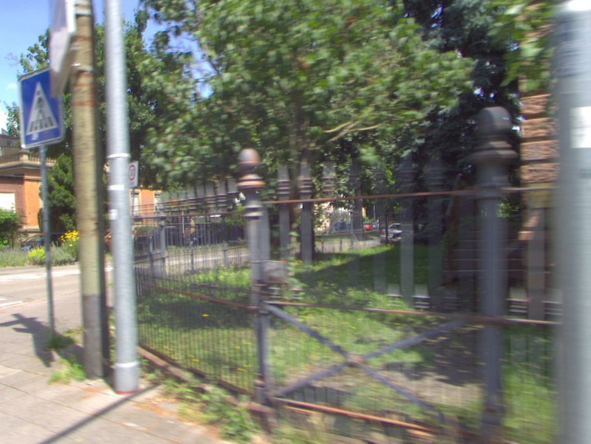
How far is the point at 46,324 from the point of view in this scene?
264 inches

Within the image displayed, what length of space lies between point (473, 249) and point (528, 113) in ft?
14.6

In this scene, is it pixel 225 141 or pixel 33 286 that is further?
pixel 33 286

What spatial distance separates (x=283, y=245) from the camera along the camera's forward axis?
17.7 ft

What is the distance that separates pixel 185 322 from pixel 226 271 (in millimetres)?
4801

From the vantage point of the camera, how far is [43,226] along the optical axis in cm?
3419

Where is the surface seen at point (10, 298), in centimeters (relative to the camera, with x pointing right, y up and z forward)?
(-628, -160, 1039)

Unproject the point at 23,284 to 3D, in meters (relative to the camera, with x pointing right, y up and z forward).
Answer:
(-7.24, -1.59, 12.61)

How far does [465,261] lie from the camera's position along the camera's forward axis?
9635 mm

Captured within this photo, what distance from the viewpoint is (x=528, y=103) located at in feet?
19.1

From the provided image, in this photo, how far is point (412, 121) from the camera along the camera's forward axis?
5718mm

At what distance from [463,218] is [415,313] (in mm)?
5076

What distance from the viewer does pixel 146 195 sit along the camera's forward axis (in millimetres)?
4236

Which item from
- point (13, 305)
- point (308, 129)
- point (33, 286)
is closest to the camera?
point (308, 129)

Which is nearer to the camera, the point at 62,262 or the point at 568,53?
the point at 568,53

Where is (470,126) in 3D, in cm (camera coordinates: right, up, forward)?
(546, 287, 1674)

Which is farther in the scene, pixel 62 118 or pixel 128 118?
pixel 62 118

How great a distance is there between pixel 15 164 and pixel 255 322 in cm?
3477

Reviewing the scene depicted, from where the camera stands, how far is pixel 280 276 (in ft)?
9.63

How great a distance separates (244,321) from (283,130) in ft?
6.78

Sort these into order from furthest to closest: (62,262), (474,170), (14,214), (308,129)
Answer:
(14,214), (62,262), (474,170), (308,129)

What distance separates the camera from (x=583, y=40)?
2.02m

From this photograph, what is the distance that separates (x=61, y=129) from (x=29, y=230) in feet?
106
